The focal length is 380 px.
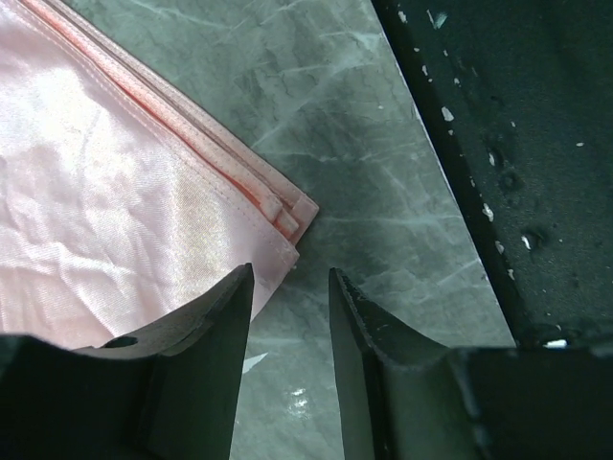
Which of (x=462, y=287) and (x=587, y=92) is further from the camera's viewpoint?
(x=462, y=287)

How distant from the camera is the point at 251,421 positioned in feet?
0.59

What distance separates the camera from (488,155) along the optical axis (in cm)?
13.3

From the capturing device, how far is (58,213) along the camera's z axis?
0.615ft

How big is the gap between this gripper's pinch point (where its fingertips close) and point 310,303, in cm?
1.9

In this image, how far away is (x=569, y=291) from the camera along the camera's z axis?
0.436ft

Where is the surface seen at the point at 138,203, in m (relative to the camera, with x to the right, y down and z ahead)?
(-0.078, -0.013, 0.174)

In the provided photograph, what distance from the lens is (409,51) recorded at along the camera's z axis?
0.13 meters

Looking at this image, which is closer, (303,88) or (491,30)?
(491,30)

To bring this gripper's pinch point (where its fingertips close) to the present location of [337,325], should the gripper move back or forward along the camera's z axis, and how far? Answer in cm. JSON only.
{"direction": "back", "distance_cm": 3.8}

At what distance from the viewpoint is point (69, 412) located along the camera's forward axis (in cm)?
4.1

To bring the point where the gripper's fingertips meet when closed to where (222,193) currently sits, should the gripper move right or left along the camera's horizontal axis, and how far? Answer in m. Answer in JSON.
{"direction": "left", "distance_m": 0.029}

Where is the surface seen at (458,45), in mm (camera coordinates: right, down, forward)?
(53, -65, 129)

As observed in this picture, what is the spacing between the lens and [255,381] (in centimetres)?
17.6

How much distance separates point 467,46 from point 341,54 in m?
0.04

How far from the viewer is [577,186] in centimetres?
12.6

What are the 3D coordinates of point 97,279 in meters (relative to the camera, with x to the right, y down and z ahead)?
(-0.105, 0.024, 0.189)

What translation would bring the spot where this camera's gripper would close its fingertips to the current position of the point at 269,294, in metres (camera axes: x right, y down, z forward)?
(-0.010, 0.010, 0.015)

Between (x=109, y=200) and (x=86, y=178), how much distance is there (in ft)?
0.05

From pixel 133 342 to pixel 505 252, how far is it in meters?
0.12

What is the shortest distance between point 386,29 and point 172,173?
0.10 meters

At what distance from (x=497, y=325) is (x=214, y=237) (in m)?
0.12

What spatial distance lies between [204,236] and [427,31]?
0.392ft

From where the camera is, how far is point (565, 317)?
0.14 m

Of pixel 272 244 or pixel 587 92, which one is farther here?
pixel 272 244
